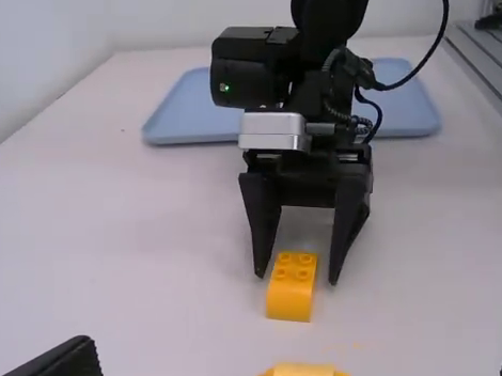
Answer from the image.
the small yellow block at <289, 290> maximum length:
5.0 centimetres
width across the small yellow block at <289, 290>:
3.2 centimetres
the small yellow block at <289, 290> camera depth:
29.5 centimetres
